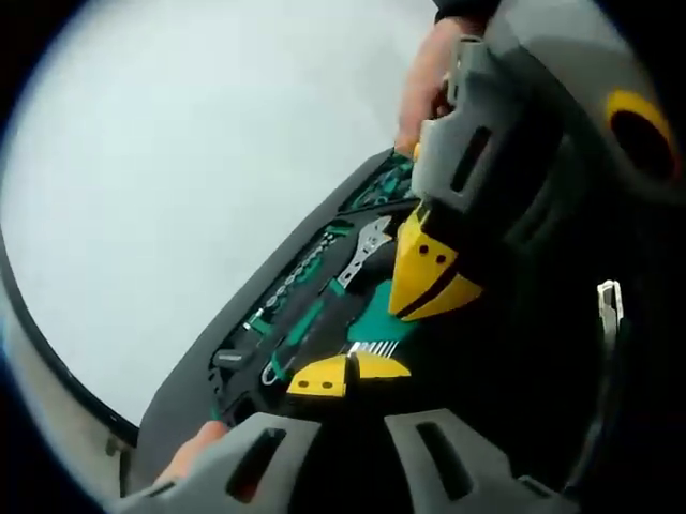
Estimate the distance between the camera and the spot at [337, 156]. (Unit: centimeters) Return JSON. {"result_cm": 68}
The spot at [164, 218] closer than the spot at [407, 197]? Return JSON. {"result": false}
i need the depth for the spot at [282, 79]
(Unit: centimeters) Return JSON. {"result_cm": 53}
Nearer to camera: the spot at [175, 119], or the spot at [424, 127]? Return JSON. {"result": "spot at [424, 127]"}
